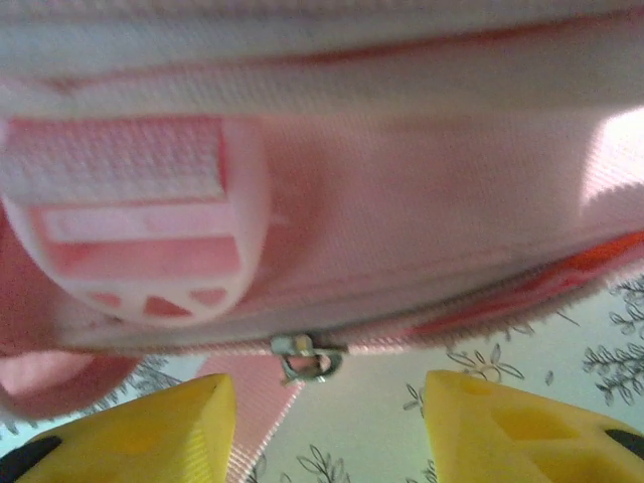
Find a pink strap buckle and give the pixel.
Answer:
[131, 231]

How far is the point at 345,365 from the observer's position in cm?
10.5

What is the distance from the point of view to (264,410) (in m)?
0.10

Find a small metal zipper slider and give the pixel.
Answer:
(307, 358)

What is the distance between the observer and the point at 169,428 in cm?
6.7

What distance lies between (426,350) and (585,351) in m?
0.04

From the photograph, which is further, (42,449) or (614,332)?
(614,332)

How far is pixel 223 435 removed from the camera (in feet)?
0.28

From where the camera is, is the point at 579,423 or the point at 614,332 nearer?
the point at 579,423

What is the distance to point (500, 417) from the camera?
7.1cm

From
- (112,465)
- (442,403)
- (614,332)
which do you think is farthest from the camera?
(614,332)

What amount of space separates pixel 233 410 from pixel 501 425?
0.06m

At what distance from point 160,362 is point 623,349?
12.4 cm

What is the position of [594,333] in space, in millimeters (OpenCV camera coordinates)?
(71, 24, 103)

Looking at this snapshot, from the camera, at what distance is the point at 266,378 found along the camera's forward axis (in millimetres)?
100

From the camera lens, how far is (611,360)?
101 mm

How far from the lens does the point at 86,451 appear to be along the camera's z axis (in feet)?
0.20

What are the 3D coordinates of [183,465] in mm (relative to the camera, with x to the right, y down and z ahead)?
(-23, 37, 63)
